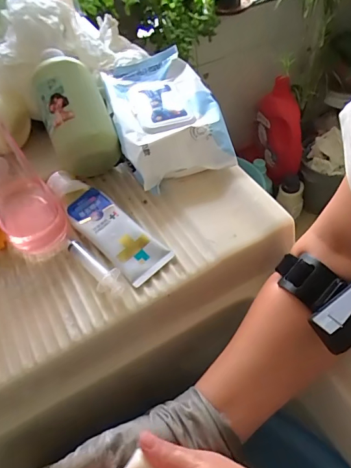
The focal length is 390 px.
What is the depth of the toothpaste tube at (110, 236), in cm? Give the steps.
Endpoints: (54, 172), (154, 274)
Physical size ≈ 14.4 cm
Apparent size = √((154 - 54)² + (274 - 172)²) = 143 px
Depth = focal length × physical size / apparent size = 390 × 14.4 / 143 = 39.3 cm
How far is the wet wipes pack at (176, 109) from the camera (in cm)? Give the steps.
Endpoints: (147, 57), (187, 175)
Physical size ≈ 15.0 cm
Apparent size = √((187 - 147)² + (175 - 57)²) = 125 px
Depth = focal length × physical size / apparent size = 390 × 15.0 / 125 = 46.8 cm
